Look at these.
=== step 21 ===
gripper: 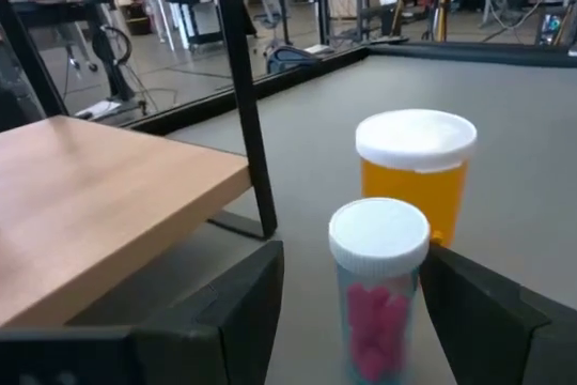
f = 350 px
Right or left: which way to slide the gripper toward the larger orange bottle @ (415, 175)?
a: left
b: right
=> b
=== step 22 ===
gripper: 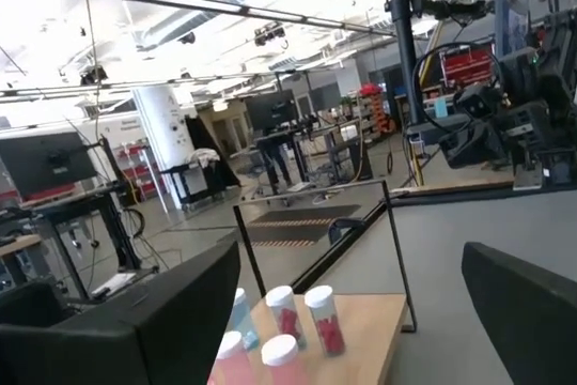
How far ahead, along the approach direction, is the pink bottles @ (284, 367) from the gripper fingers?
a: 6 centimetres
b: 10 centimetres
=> b
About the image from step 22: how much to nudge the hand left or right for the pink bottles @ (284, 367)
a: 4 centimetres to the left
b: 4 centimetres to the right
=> a
